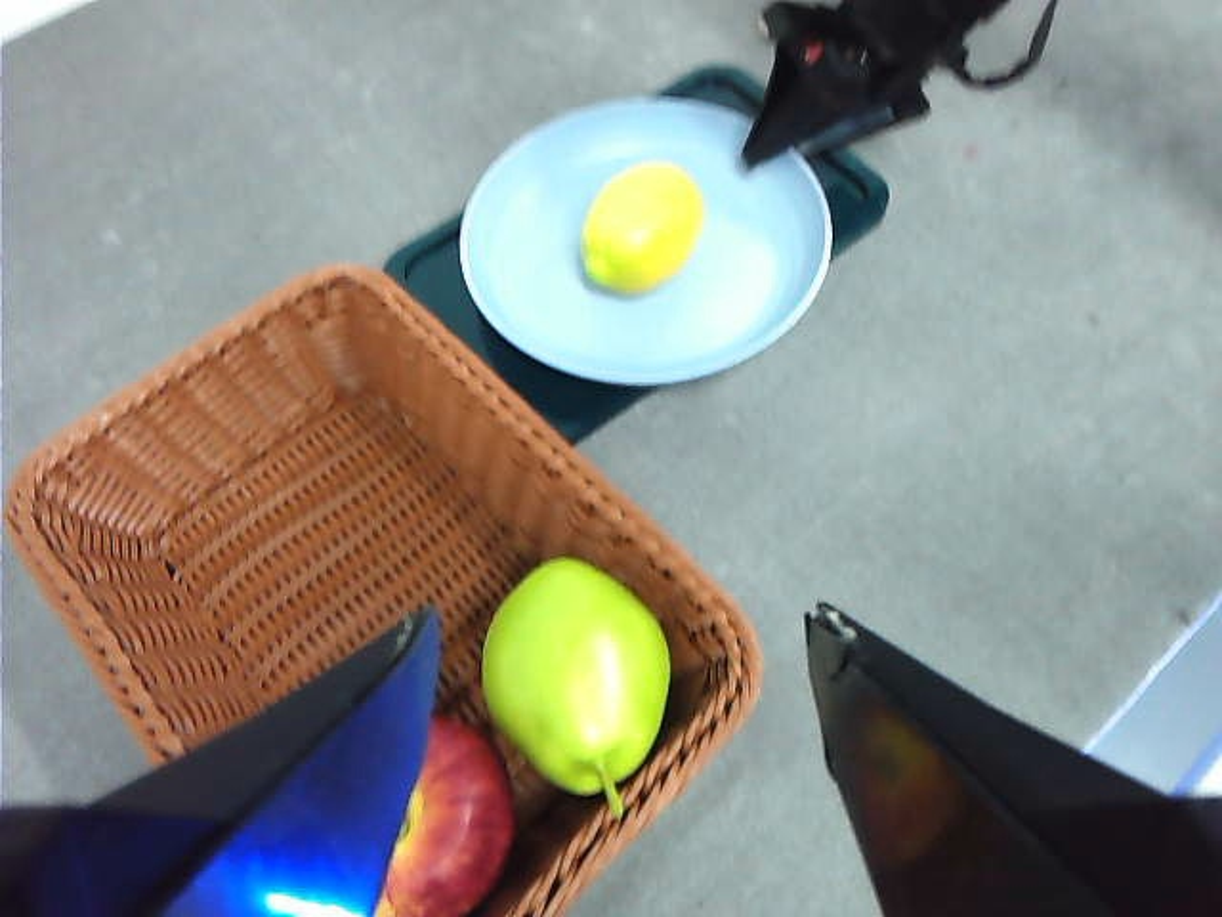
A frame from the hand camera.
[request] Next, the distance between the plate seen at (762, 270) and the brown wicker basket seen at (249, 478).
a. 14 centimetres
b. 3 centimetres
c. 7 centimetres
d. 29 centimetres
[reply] d
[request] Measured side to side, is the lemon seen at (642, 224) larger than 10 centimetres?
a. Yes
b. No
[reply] b
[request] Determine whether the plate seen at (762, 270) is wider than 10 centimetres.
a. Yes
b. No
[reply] a
